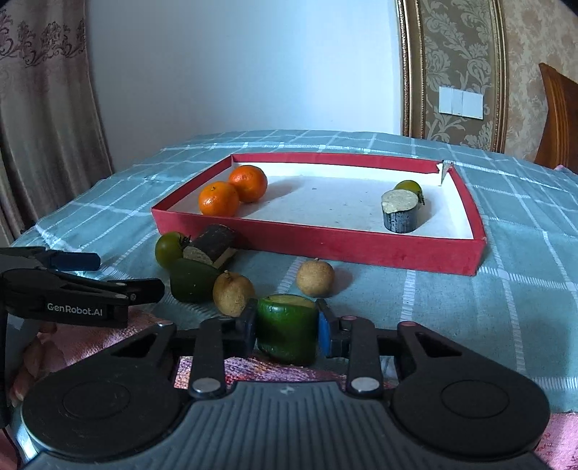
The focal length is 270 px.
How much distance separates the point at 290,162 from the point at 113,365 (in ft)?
1.159

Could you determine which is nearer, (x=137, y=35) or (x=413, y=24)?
(x=413, y=24)

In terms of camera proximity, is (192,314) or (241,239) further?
(241,239)

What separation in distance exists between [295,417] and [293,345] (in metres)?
0.071

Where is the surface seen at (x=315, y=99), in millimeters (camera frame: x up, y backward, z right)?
(473, -816, 97)

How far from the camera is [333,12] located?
0.634 metres

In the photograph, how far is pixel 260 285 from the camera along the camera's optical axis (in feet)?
0.661

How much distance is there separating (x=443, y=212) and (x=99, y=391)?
31.4 cm

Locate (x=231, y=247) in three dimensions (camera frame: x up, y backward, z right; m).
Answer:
(-0.006, -0.219, -0.045)

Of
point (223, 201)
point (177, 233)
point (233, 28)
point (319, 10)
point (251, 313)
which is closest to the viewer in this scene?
point (251, 313)

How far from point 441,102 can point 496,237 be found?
0.674 m

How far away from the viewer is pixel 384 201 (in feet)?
0.766

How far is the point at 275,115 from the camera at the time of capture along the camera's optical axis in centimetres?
86.7

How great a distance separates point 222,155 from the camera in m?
0.533

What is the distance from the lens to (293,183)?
0.352 m

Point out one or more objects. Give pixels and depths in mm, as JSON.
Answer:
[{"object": "checked bedspread", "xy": [506, 307], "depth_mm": 147}, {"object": "red tray", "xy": [325, 244], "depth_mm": 206}]

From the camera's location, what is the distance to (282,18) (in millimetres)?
670

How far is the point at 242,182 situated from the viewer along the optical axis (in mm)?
290
